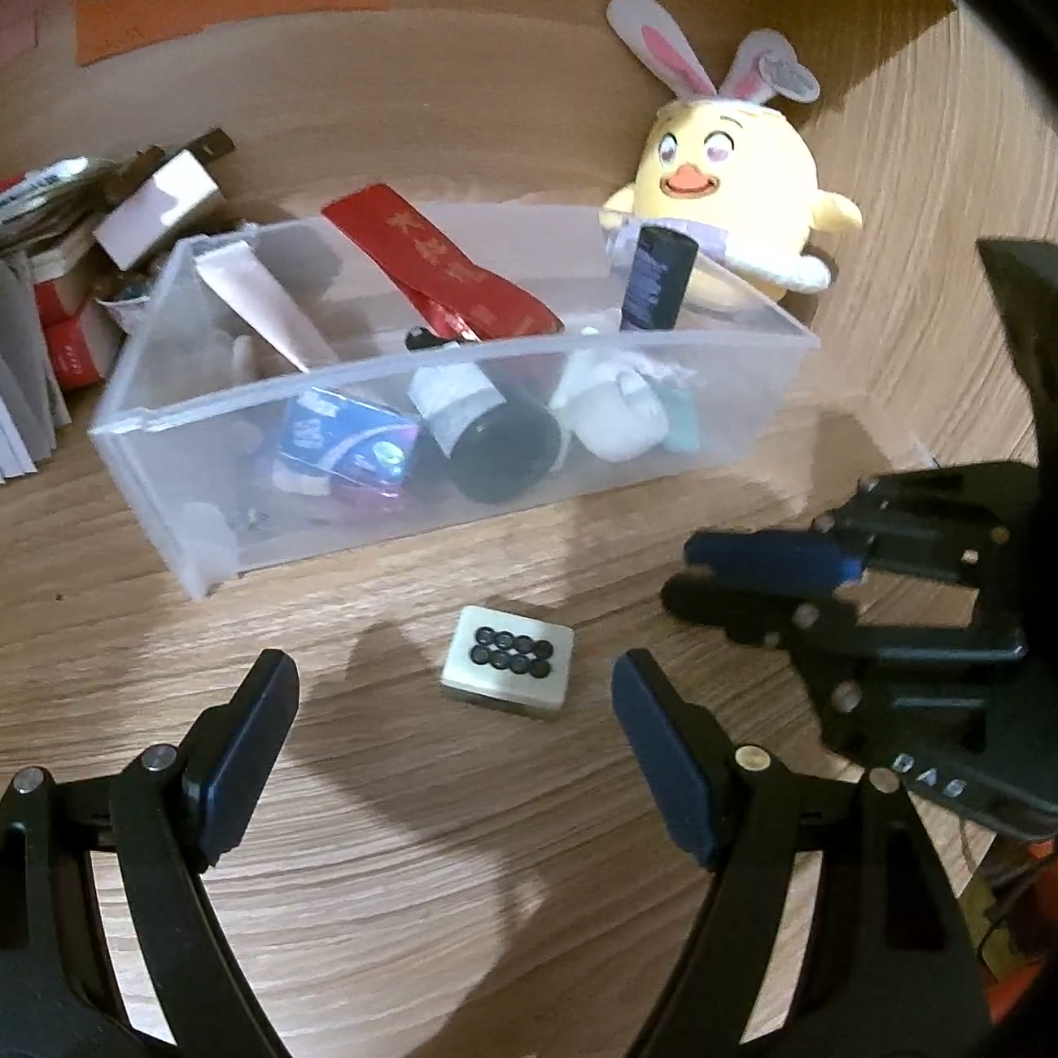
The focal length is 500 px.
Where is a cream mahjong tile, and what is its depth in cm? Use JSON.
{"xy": [509, 671], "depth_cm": 13.3}
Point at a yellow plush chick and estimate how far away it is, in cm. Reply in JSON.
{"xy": [734, 179], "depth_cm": 23.4}
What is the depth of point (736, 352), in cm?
15.5
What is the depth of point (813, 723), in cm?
13.4
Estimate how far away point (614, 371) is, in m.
0.15
